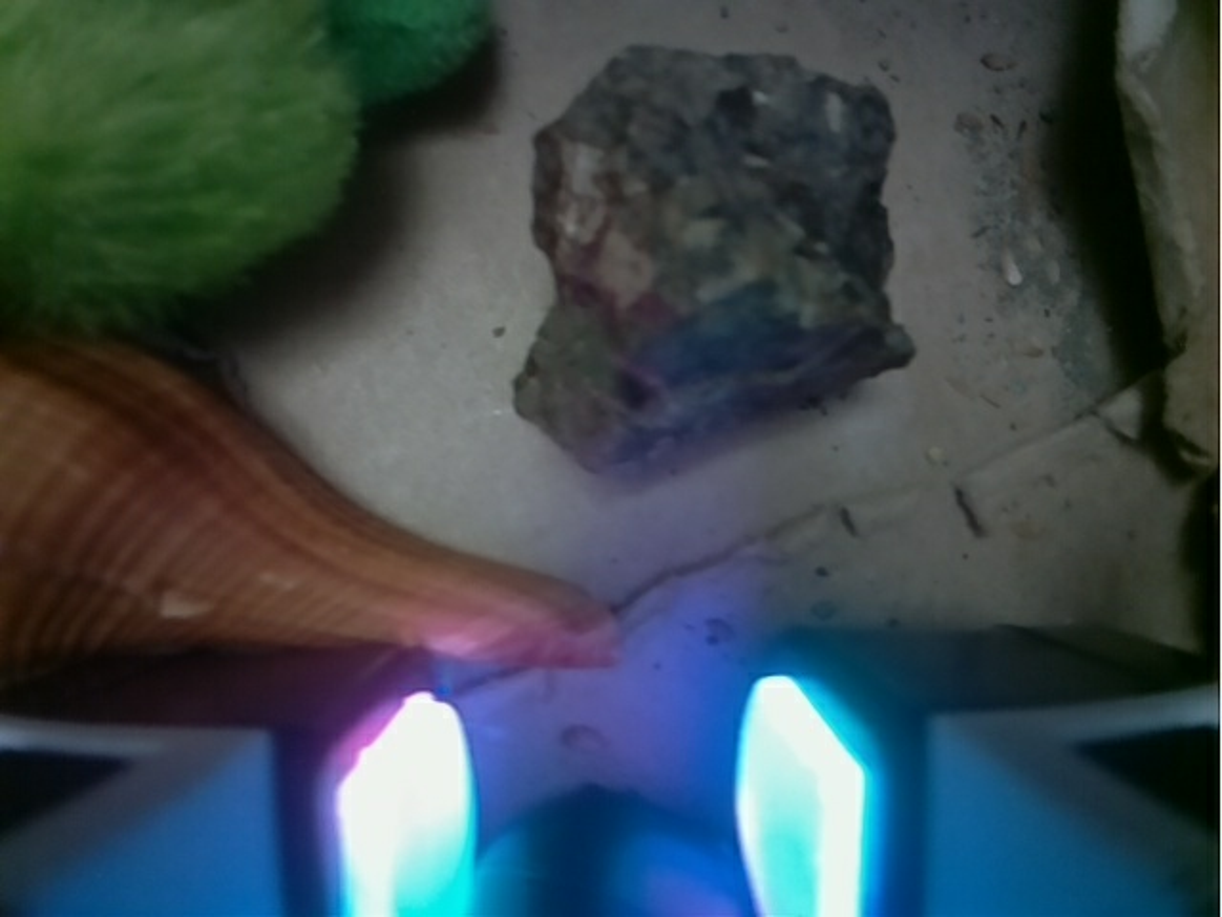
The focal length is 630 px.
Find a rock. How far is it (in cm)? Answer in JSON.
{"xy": [715, 251], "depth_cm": 3.7}
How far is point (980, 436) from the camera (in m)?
0.07
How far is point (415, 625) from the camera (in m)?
0.07
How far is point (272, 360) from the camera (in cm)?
6.5
